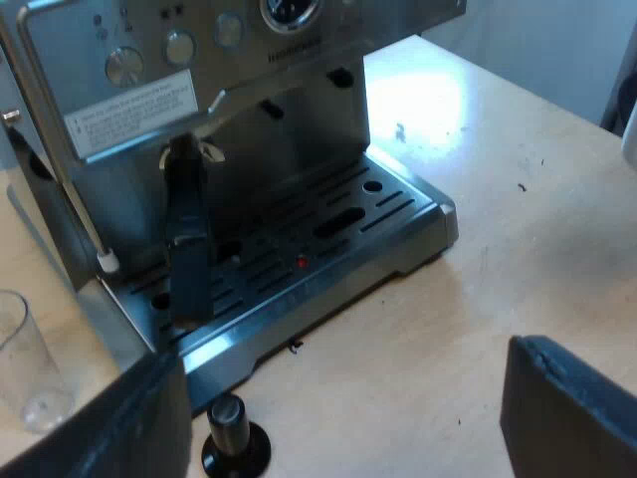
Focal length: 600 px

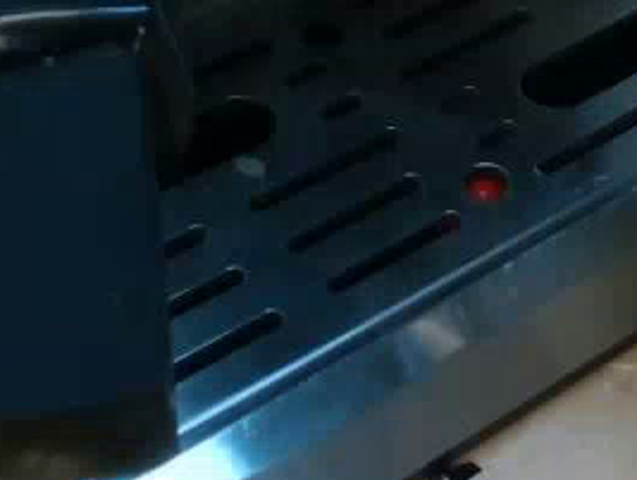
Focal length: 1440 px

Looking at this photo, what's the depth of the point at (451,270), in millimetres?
~320 mm
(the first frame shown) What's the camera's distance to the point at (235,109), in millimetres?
~352 mm
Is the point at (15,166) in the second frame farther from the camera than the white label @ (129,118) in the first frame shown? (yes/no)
no
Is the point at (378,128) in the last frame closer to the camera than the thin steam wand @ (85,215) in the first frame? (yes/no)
yes
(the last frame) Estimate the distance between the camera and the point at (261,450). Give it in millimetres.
~295 mm
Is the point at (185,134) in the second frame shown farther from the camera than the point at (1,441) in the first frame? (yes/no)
no
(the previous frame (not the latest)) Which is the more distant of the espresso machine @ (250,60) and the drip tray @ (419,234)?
the drip tray
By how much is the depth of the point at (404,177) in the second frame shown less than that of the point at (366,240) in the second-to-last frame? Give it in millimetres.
179 mm
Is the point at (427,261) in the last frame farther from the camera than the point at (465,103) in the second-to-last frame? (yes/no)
no
